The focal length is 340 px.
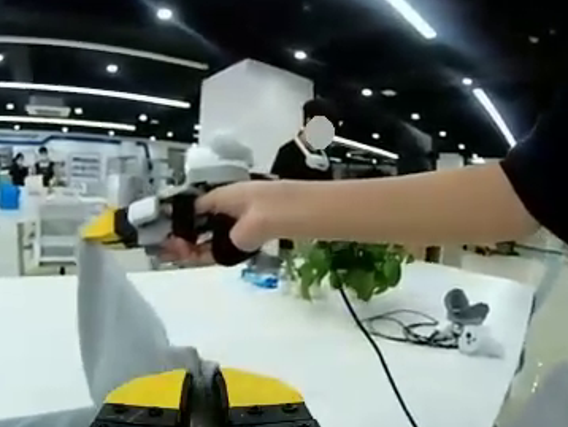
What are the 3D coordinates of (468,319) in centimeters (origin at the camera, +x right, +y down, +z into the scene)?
(57.3, 30.7, 86.9)

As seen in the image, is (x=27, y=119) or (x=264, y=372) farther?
(x=27, y=119)

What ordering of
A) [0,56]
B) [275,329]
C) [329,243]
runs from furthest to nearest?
[0,56]
[329,243]
[275,329]

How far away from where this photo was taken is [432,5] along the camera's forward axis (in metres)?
2.645

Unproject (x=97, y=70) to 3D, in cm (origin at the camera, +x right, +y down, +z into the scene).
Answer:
(-268.4, -218.4, 413.3)

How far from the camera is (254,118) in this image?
150.55 inches

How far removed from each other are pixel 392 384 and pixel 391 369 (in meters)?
0.072

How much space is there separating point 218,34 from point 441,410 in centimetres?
401.6

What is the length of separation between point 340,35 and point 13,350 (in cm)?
402.1

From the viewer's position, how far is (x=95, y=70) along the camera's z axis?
412.8cm

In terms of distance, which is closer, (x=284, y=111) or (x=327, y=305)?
(x=327, y=305)

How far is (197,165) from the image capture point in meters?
0.335

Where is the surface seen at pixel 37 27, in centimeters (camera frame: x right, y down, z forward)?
(-270.5, -221.7, 265.4)

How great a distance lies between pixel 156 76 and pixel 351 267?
15.752 ft

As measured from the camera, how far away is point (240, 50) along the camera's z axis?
3.852 metres

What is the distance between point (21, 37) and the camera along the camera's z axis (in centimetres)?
269.0

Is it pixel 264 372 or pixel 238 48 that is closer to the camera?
pixel 264 372

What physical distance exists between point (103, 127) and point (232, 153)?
18.822 ft

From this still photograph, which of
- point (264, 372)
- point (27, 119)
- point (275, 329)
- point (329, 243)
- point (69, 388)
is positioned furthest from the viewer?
point (27, 119)

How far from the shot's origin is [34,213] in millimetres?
2366

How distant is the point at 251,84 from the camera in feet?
12.506

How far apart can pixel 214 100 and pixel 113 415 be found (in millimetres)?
4564

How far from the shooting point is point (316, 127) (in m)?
2.005
